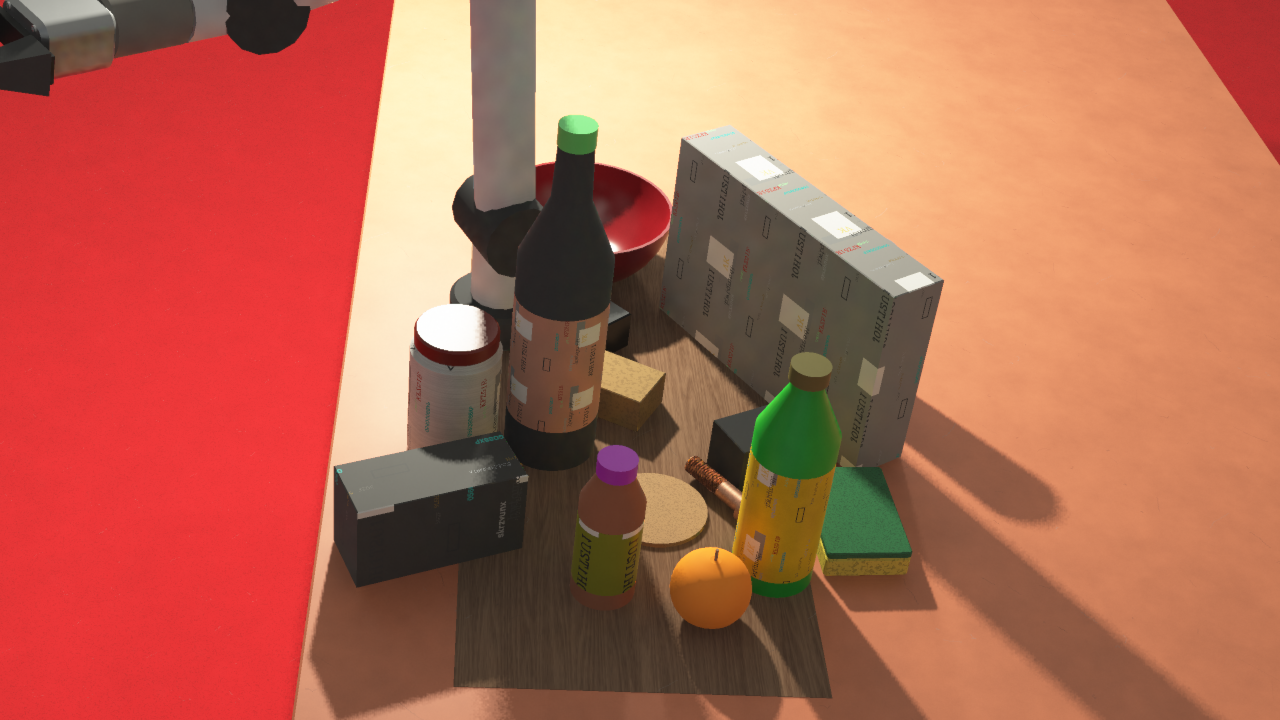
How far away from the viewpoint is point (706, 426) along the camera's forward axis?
150.2 cm

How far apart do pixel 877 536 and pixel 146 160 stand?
79.36 inches

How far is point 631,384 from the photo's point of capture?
4.874 ft

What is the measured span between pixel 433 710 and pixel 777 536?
28.4cm

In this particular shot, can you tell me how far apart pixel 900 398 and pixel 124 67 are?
2269 mm

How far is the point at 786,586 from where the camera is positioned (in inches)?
52.50

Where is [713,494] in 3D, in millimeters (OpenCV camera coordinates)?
(60, 110, 1430)

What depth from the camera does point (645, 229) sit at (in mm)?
1697

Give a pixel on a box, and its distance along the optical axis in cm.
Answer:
(796, 289), 146.0 cm

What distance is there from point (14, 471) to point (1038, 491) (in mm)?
1466

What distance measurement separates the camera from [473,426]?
139.1cm

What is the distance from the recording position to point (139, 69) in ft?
10.79

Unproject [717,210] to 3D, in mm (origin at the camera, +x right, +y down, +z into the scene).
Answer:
(67, -130, 1520)

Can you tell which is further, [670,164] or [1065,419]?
[670,164]

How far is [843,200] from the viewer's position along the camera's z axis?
6.036 feet

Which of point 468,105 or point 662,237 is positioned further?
point 468,105

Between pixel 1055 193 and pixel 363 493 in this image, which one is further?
pixel 1055 193

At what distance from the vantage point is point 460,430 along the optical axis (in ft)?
4.55
